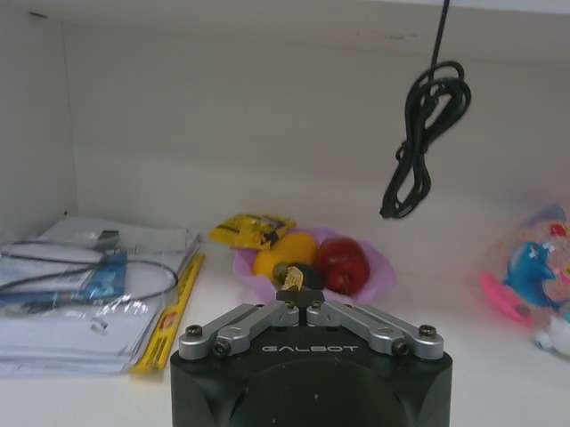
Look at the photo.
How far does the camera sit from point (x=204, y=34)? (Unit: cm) 47.7
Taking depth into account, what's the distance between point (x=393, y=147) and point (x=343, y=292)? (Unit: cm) 21.7
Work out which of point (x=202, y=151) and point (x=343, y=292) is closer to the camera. point (x=343, y=292)
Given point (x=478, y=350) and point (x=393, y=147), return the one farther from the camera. point (x=393, y=147)
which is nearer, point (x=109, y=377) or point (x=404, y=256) point (x=109, y=377)
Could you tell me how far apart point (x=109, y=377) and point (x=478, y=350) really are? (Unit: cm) 37.6
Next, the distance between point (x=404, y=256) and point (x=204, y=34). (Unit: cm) 43.8
